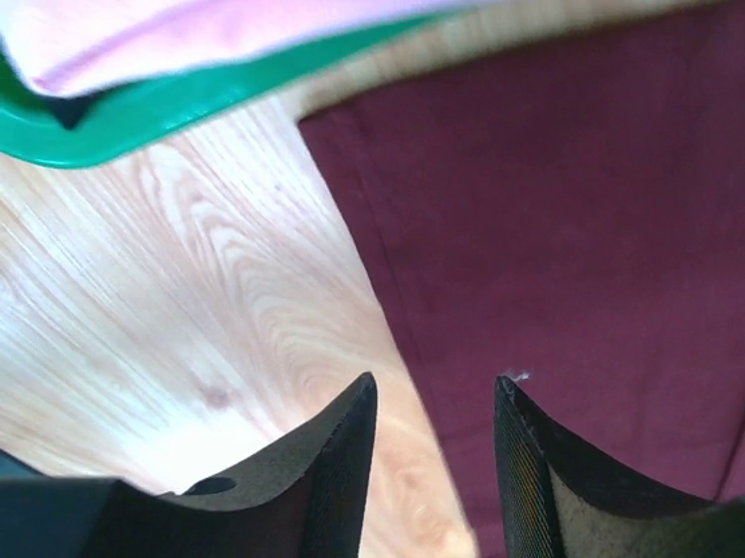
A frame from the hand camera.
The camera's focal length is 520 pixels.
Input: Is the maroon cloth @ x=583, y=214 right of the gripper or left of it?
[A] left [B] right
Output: B
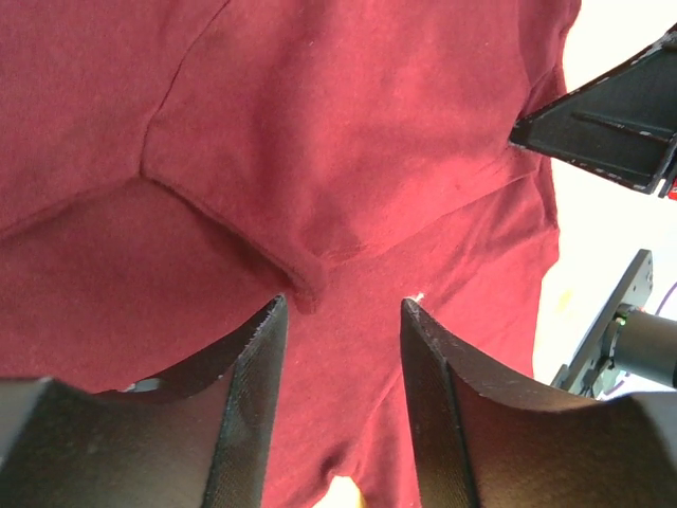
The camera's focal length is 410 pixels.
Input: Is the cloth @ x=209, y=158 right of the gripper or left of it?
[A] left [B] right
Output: A
